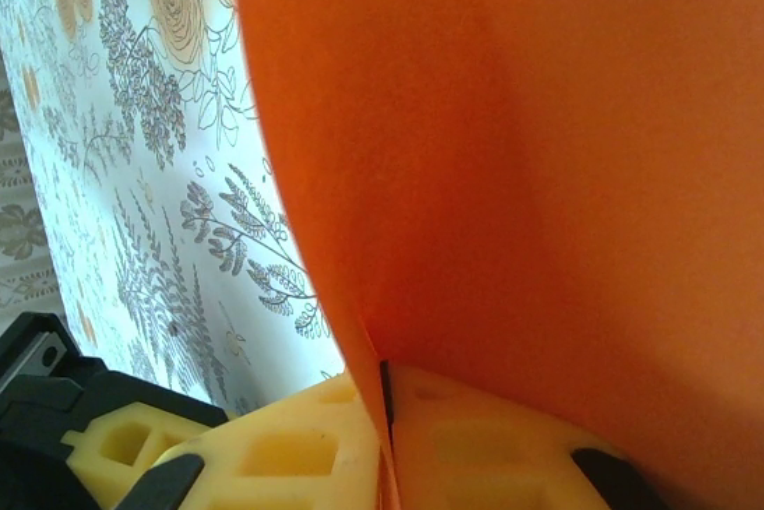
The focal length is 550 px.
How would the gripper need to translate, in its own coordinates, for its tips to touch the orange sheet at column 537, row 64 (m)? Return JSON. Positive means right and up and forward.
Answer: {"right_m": 0.017, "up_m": 0.057, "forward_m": -0.005}
